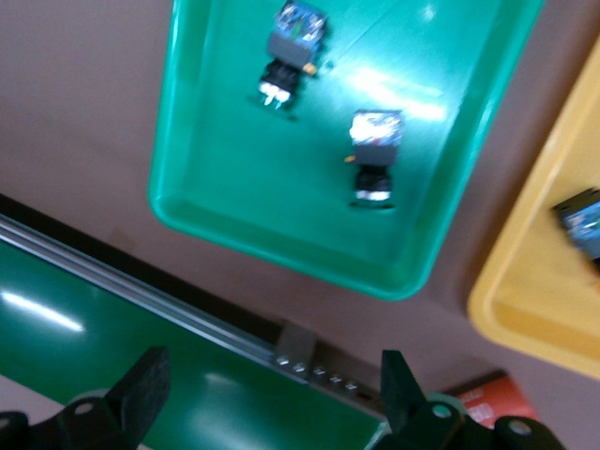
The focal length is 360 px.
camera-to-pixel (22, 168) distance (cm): 37
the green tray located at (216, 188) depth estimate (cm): 34
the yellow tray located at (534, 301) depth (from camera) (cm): 31
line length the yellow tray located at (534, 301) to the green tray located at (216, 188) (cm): 30
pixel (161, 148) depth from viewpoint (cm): 31
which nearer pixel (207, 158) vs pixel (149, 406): pixel (149, 406)
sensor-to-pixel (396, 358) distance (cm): 14
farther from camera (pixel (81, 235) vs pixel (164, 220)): pixel (81, 235)
